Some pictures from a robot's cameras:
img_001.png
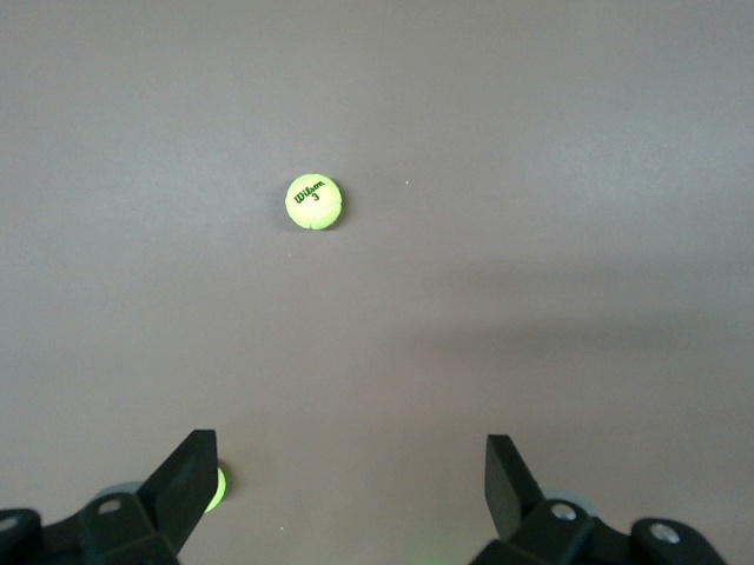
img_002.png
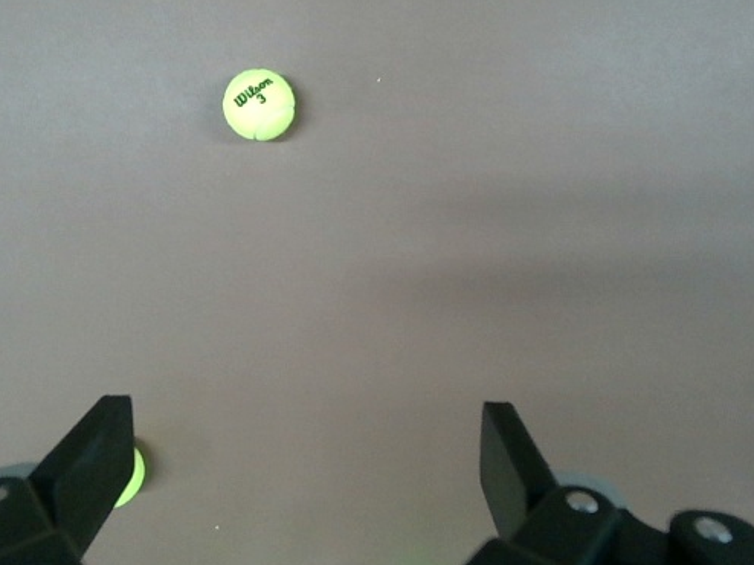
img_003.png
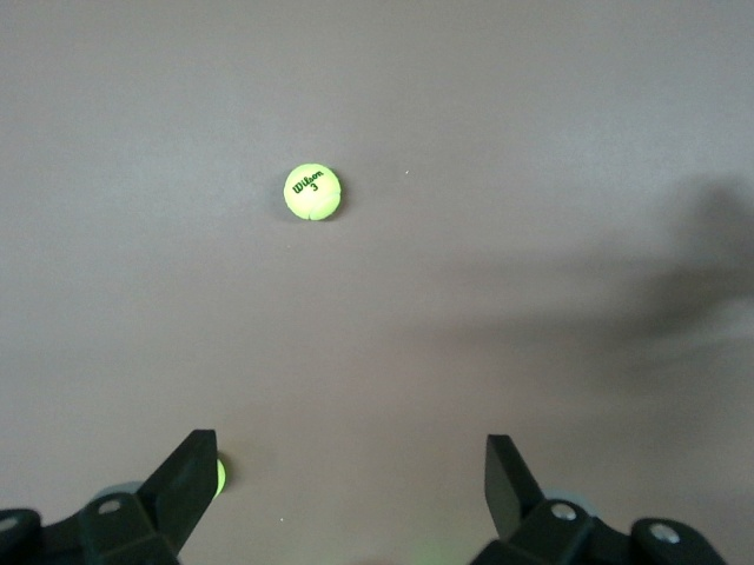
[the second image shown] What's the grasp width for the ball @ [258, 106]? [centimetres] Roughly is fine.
7 centimetres
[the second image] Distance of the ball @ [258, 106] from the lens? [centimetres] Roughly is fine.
55 centimetres
